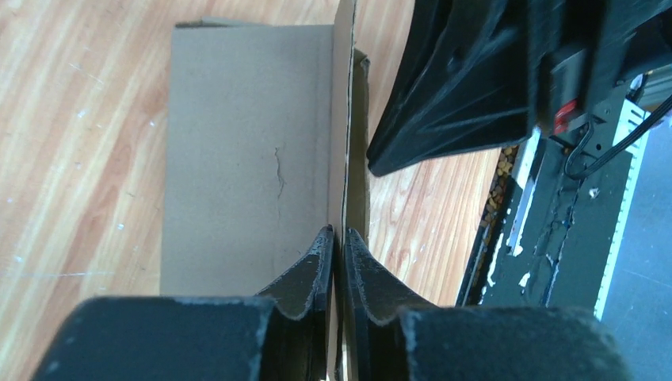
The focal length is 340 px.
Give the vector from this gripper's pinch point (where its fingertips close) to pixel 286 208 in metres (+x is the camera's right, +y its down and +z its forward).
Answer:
(-0.027, -0.010, 0.024)

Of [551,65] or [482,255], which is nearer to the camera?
[551,65]

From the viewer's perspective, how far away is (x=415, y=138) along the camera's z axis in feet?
0.54

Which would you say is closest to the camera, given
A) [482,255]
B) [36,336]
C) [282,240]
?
[282,240]

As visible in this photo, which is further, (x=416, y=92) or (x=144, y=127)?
(x=144, y=127)

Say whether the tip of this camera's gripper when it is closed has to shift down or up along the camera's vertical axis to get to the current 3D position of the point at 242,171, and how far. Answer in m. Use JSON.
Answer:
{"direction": "up", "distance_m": 0.029}

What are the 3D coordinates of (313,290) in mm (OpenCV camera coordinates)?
(-7, 23, 81)

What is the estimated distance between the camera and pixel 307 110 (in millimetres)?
175

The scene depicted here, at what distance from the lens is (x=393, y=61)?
26.9cm

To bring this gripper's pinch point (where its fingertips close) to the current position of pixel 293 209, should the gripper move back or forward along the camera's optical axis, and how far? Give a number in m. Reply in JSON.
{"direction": "forward", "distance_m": 0.024}

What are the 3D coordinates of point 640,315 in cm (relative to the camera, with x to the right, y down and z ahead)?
(28.6, 11.7, 32.5)

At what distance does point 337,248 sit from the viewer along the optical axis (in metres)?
0.13

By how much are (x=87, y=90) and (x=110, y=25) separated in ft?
0.15

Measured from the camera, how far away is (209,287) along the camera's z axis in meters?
0.17

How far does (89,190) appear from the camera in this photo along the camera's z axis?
0.700 feet

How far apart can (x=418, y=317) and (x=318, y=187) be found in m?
0.14

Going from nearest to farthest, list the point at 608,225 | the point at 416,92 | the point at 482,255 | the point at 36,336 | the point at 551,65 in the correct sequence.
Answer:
the point at 551,65 < the point at 416,92 < the point at 36,336 < the point at 482,255 < the point at 608,225

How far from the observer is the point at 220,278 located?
0.17m

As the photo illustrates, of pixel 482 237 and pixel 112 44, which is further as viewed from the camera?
pixel 482 237

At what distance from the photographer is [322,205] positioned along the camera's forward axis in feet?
0.56

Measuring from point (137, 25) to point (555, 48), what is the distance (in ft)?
0.79

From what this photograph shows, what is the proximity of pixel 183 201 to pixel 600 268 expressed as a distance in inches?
14.00

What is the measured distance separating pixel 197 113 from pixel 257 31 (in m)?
0.05

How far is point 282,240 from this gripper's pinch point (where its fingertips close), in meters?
0.04

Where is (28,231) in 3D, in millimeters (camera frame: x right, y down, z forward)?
(-189, 23, 205)

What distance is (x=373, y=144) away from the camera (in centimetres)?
18.0

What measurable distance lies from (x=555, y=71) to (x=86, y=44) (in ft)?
0.86
